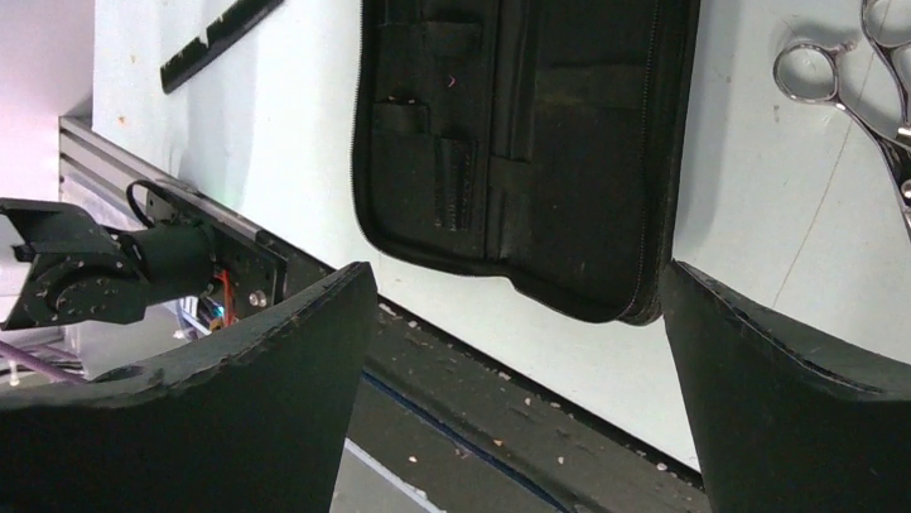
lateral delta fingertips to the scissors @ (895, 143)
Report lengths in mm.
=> 153 millimeters right
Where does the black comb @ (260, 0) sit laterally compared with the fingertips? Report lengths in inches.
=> 7.8 inches left
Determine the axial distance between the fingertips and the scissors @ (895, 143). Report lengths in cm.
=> 7.9 centimeters
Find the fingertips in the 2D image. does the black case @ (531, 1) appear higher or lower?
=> higher
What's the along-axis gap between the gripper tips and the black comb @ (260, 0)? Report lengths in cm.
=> 30.3 centimeters
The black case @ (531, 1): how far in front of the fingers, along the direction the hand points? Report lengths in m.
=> 0.184 meters
